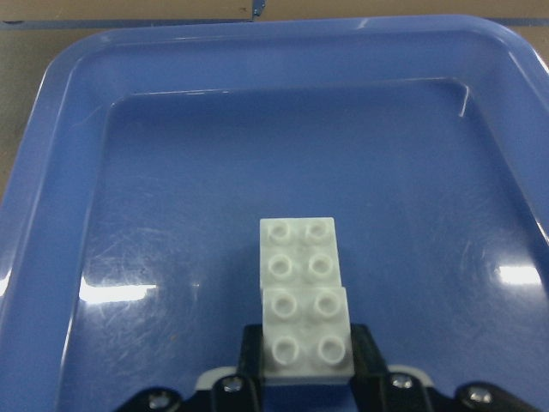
Only counting the approach direction, the tray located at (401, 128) is forward of the fingertip plane by 3 inches.
In the eye-in-hand camera, the up/down gap between the gripper's aim and the tray is 4 inches up.
With respect to the gripper tips, the lateral displacement of the tray is 2 inches to the right.
